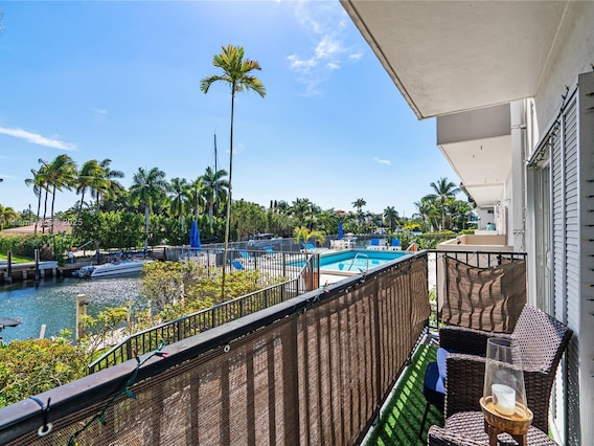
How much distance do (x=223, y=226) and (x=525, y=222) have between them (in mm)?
33223

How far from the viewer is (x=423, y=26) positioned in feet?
7.75

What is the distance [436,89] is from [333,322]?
2955 millimetres

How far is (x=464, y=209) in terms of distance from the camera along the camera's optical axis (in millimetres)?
38983

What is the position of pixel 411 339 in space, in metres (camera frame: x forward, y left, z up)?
(3.48, -1.19, -1.23)

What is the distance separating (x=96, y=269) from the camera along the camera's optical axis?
808 inches

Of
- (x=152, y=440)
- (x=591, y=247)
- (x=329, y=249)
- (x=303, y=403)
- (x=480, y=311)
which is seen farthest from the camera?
(x=329, y=249)

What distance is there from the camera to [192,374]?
34.3 inches

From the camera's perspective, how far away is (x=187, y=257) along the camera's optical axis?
11.3 m

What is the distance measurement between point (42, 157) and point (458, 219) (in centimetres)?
4297

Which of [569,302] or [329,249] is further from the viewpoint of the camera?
[329,249]

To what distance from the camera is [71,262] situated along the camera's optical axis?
915 inches

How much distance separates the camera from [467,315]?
4000mm

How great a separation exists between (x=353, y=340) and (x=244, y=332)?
1.08 meters

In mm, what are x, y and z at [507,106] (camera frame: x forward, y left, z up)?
(6123, -3821, 2120)

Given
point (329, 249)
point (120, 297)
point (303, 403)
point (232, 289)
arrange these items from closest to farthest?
point (303, 403), point (232, 289), point (120, 297), point (329, 249)

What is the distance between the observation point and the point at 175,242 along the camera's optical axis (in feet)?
101

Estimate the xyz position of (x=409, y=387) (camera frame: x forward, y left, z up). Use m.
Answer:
(3.11, -1.04, -1.54)

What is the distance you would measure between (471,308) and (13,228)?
55.5 meters

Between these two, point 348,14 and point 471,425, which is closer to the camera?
point 471,425

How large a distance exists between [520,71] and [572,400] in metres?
2.79

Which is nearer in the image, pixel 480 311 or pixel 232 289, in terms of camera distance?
pixel 480 311

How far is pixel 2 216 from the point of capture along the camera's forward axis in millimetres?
40834
